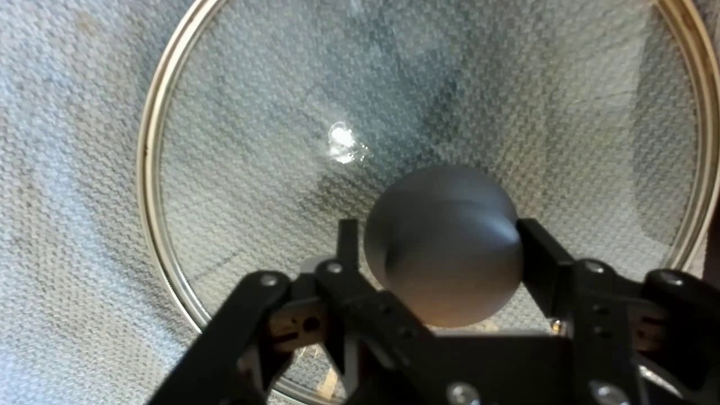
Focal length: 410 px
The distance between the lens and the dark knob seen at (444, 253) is 0.141 m.
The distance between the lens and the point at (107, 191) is 0.190 m.
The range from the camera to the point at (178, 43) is 0.165 m.
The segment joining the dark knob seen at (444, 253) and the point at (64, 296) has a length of 0.194 m.
